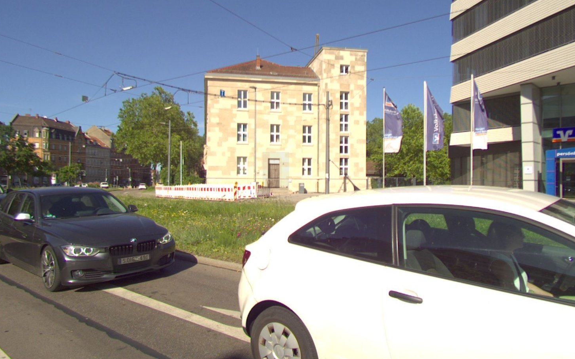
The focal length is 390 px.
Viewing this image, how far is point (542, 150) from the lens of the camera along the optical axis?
30.1m

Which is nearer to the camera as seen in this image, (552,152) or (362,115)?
(552,152)

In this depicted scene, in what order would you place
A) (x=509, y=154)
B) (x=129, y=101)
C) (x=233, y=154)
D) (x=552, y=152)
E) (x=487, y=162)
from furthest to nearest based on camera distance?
(x=129, y=101) > (x=233, y=154) > (x=487, y=162) > (x=509, y=154) > (x=552, y=152)

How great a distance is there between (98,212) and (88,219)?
1.65 metres

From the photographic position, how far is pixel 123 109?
222ft

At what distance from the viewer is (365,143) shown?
4328 cm

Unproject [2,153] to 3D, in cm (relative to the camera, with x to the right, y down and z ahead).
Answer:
(-4680, -417, 6279)

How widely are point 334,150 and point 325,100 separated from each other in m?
5.37

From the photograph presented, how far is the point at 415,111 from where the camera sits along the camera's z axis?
6975 cm

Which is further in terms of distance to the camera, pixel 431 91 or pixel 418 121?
pixel 418 121

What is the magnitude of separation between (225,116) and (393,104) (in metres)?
21.2

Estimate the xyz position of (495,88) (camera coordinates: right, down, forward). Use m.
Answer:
(15.80, -6.80, 30.66)

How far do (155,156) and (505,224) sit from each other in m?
70.4

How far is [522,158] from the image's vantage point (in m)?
31.8

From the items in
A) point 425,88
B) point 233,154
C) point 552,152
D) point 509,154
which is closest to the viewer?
point 425,88

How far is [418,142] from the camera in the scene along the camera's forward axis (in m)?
64.4

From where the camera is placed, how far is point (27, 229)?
5.83 m

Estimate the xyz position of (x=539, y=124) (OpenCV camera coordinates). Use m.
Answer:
(18.61, -3.95, 29.88)

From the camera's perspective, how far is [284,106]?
4293 centimetres

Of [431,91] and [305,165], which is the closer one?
[431,91]

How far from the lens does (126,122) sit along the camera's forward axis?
62170mm

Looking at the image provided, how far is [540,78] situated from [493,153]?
26.7ft

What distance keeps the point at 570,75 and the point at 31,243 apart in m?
32.0
